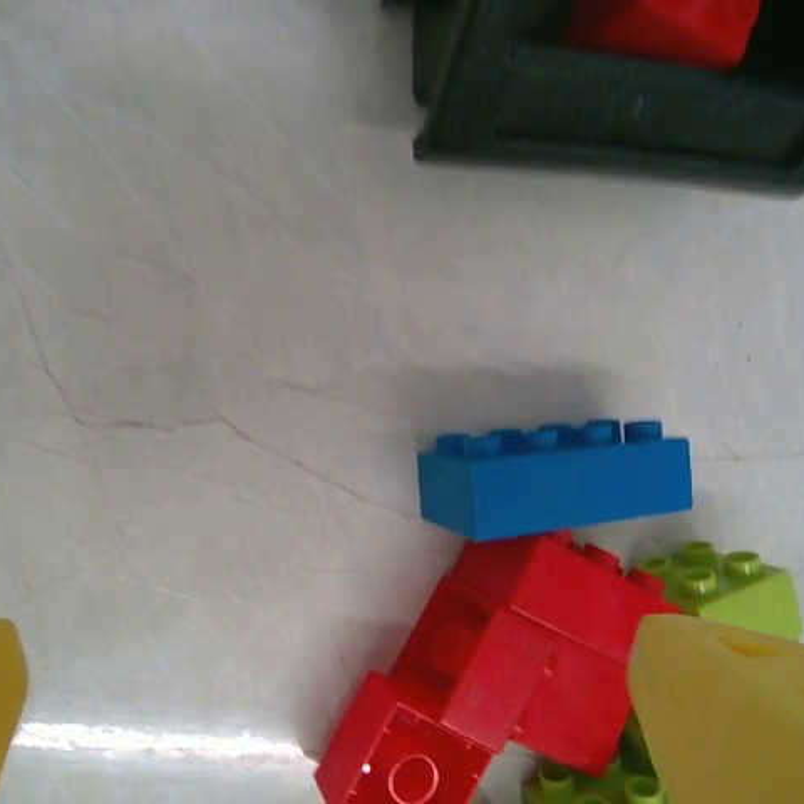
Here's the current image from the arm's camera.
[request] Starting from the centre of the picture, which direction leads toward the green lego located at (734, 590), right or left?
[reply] right
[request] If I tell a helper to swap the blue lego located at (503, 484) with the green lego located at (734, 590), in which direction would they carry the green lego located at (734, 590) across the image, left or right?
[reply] left
